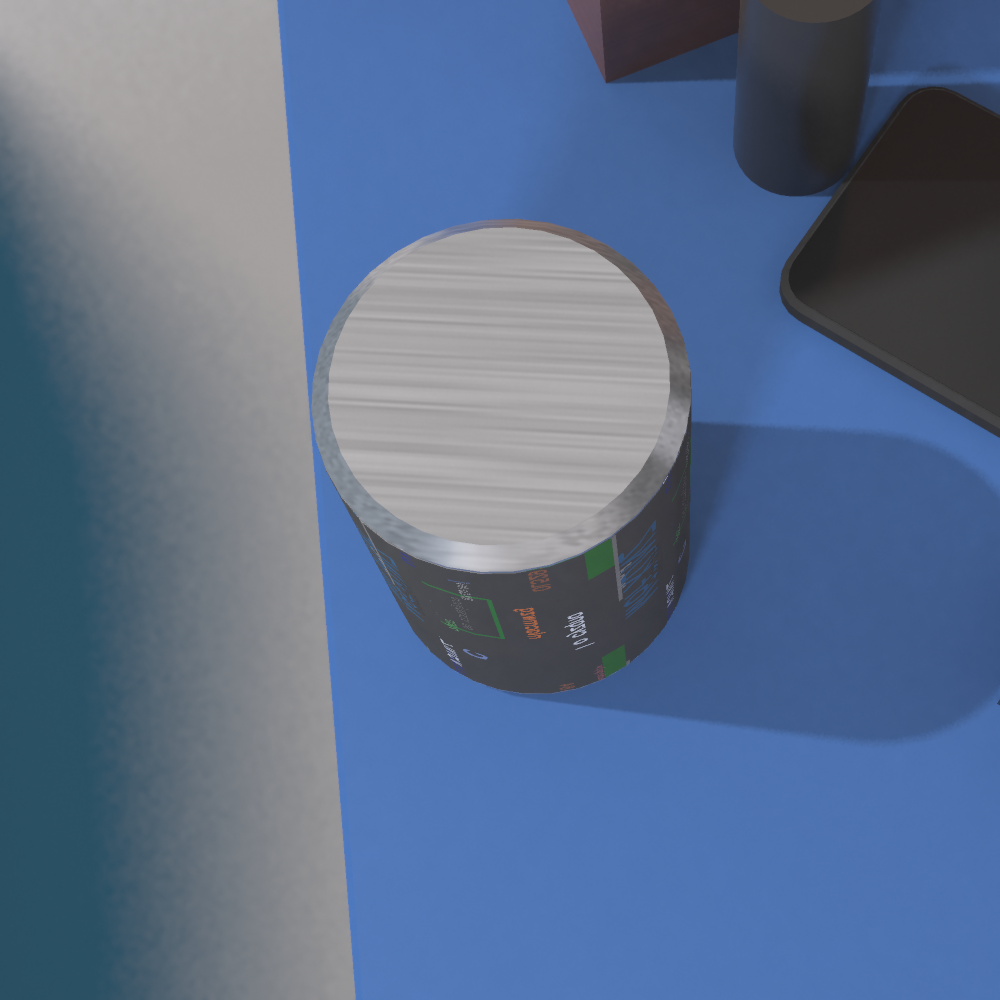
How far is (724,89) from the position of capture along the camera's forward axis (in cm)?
49.1

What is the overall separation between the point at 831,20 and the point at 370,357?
0.135 meters

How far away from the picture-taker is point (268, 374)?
1141 mm

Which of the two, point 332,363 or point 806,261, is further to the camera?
point 806,261

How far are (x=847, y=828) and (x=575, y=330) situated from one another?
0.147m

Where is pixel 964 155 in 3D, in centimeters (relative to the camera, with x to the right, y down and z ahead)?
(11.9, -8.9, 46.8)

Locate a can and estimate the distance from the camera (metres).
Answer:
[514,449], 0.345 metres

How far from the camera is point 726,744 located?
0.433 metres

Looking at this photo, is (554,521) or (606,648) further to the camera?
(606,648)

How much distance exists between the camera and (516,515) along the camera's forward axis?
34.0 cm

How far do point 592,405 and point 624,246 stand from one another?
0.465ft

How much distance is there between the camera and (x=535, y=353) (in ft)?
1.150

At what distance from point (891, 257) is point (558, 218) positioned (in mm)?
87

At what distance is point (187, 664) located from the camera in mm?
1085

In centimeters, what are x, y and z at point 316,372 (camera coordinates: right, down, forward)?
(-3.6, -2.5, 35.7)

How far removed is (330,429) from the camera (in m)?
0.350

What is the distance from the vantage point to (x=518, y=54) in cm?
50.0

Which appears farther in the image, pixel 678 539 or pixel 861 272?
pixel 861 272
